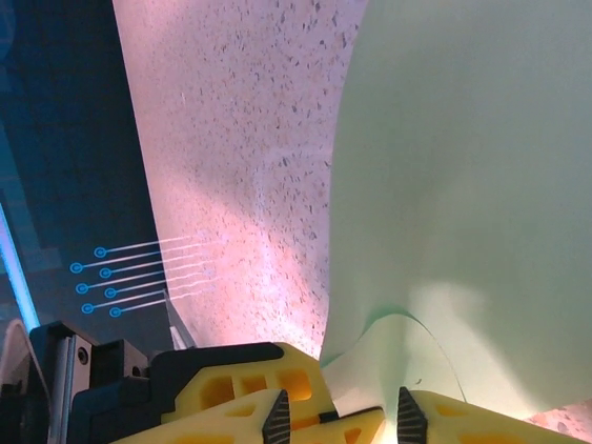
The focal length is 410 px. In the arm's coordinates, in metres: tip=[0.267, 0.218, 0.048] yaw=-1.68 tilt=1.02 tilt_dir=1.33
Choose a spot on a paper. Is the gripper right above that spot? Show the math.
Paper: at (494, 189)
Where the gripper would land: (469, 354)
Error right in the image ≈ 0.001 m
Error up in the image ≈ 0.046 m
Image right, in the arm's axes = (cos(yaw), sin(yaw)) = (cos(-1.68), sin(-1.68)) = (-0.109, -0.994)
Image up, in the arm's axes = (-sin(yaw), cos(yaw)) = (0.994, -0.109)
Move = error right * image right + error up * image up = 0.001 * (-0.109, -0.994) + 0.046 * (0.994, -0.109) = (0.046, -0.006) m
Target = tip + move = (0.267, 0.218) + (0.046, -0.006) = (0.313, 0.212) m
Length of the move = sqrt(0.046^2 + (-0.006)^2) = 0.046 m
Lined up (within 0.02 m)? 0.046 >= 0.02, so no
